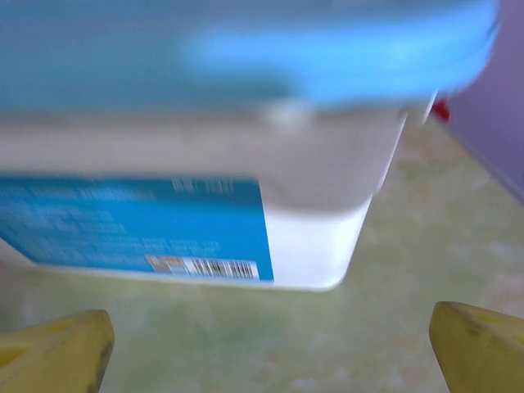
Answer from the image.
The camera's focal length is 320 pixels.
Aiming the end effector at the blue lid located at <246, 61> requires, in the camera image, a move up.
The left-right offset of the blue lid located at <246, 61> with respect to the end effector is 6 millimeters to the left.
